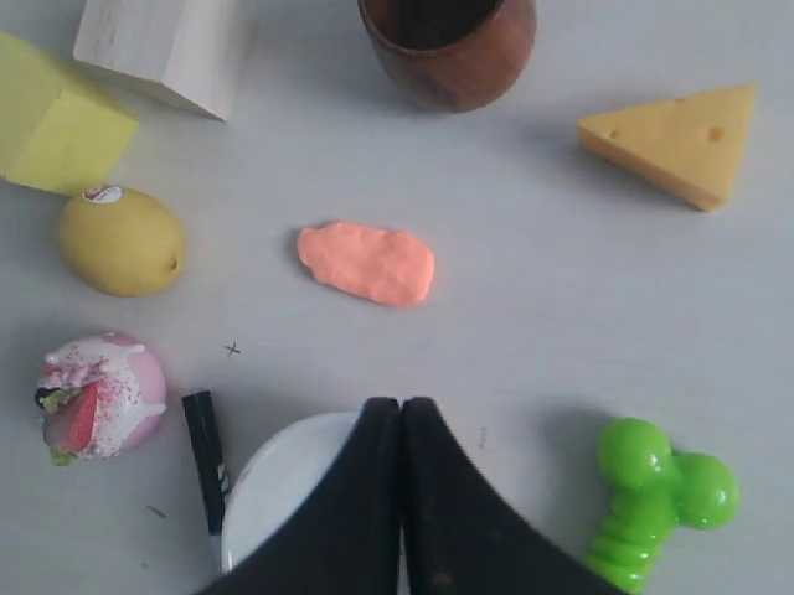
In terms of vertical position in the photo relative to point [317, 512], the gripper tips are further up.
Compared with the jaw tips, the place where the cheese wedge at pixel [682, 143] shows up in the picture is higher.
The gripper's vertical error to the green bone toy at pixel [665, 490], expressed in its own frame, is 10cm down.
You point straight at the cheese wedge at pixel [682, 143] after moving 12cm to the right and 3cm up.
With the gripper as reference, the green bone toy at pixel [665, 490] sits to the right.
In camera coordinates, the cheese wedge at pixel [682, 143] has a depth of 26cm.
